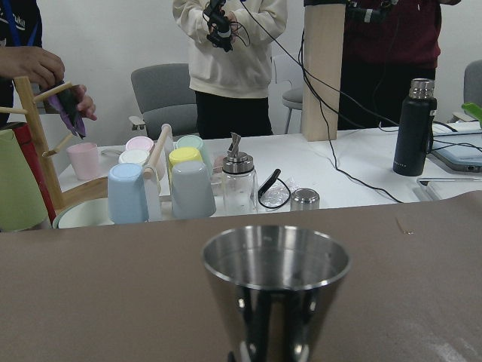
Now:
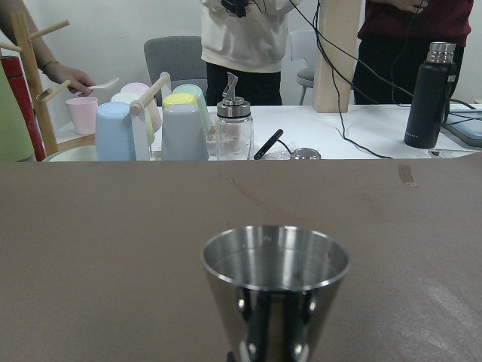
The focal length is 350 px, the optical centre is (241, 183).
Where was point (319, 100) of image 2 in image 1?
[309, 129]
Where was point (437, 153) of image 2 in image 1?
[426, 183]
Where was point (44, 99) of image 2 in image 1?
[50, 156]
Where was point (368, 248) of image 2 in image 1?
[378, 308]
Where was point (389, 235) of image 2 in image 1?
[395, 292]
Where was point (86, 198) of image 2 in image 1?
[112, 269]
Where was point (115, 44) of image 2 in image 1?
[102, 75]
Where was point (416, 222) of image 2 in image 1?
[417, 276]
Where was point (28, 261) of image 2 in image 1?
[71, 345]
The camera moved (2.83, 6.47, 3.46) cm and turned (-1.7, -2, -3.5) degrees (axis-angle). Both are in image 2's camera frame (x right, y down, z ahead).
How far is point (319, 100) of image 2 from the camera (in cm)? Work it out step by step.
Same point in image 1: (309, 129)
Lens distortion: small
With the camera's turn undone = (309, 129) rotated by (1.7, 2, 3.5) degrees = (326, 123)
Shift in y = 123 − 100 = 23 px
Pixels from centre = 123 − 183 = -60 px
Depth = (focal length × move down − pixels from centre × move ahead) ÷ shift = (350 × 6.47 − (-60) × 3.46) ÷ 23 = (2264.5 − (-207.6)) ÷ 23 = 2472.1 ÷ 23 = 107.5 cm
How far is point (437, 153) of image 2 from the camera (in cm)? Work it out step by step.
Same point in image 1: (426, 183)
Lens distortion: small
With the camera's turn undone = (426, 183) rotated by (1.7, 2, 3.5) degrees = (442, 184)
Shift in y = 184 − 153 = 31 px
Pixels from centre = 184 − 183 = 1 px
Depth = (focal length × move down − pixels from centre × move ahead) ÷ shift = (350 × 6.47 − 1 × 3.46) ÷ 31 = (2264.5 − 3.46) ÷ 31 = 2261.04 ÷ 31 = 72.9 cm
